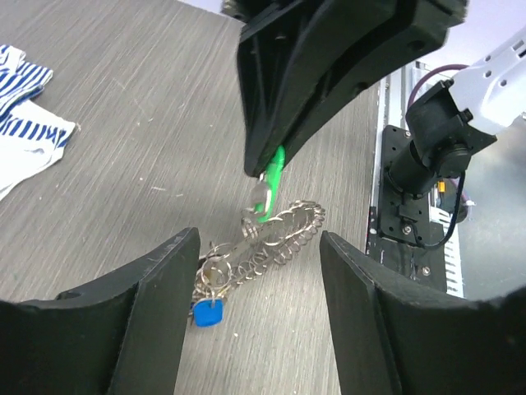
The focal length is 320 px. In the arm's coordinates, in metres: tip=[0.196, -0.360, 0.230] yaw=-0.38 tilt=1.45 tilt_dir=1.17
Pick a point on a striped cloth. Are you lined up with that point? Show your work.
Striped cloth: at (35, 136)
Going straight down, the gripper lands at: (227, 326)
Gap right in the image ~ -0.242 m
Gap up in the image ~ 0.198 m
Image right, in the arm's axes = (cos(yaw), sin(yaw)) = (cos(-0.38), sin(-0.38)) = (0.929, -0.371)
Image up, in the arm's axes = (-sin(yaw), cos(yaw)) = (0.371, 0.929)
Move = gap right * image right + gap up * image up = -0.242 * (0.929, -0.371) + 0.198 * (0.371, 0.929) = (-0.151, 0.274) m
Target = tip + move = (0.196, -0.360) + (-0.151, 0.274) = (0.045, -0.086) m
Distance to move = sqrt((-0.151)**2 + 0.274**2) = 0.313 m
Lined up (within 0.02 m)? 0.313 >= 0.02, so no
